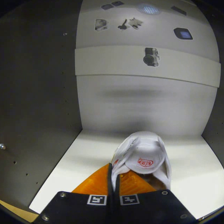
distance from camera to the pale back panel near (146, 101) (mm): 233
distance from camera to the white shelf floor near (195, 172) (mm): 135
distance from camera to pixel (116, 51) (mm): 199
distance from camera to pixel (73, 157) (mm): 194
distance from camera to pixel (195, 86) (mm): 194
distance from camera to the shoe cabinet near (19, 101) (mm): 103
closest between pixel (105, 116) and pixel (80, 74): pixel (80, 74)
